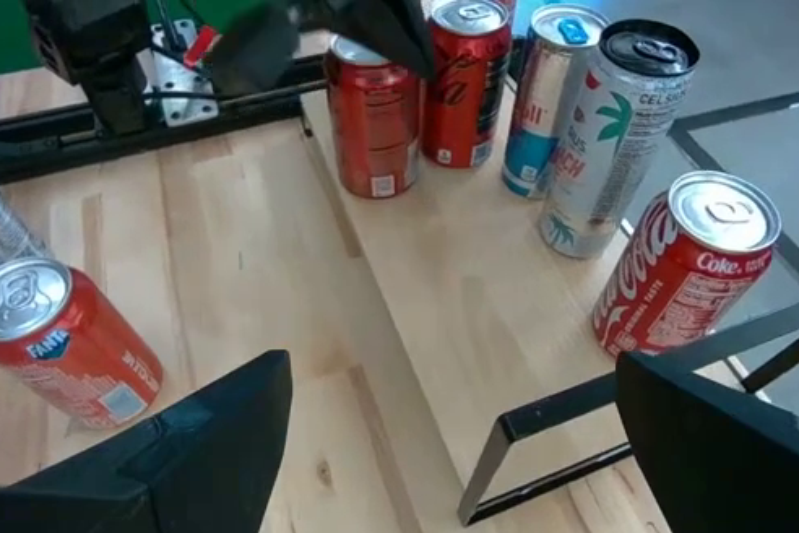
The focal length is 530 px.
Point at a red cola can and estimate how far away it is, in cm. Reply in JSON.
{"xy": [372, 86], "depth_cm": 34.2}
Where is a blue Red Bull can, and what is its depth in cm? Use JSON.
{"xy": [567, 25], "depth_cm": 33.4}
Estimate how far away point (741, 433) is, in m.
0.072
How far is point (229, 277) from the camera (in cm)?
43.8
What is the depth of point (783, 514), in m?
0.065
